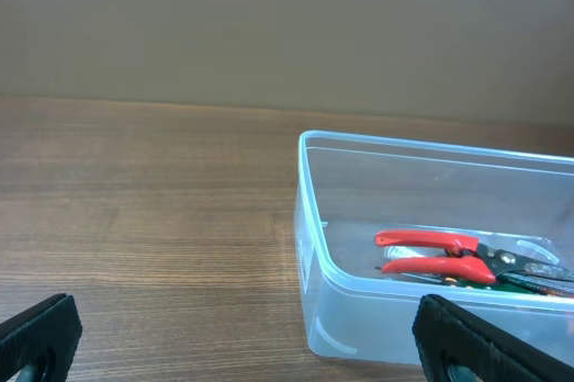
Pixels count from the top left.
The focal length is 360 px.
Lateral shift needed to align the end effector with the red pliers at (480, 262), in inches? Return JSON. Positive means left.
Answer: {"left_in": -8.1}
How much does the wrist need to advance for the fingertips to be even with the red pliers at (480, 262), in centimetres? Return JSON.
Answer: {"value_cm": 18.1}
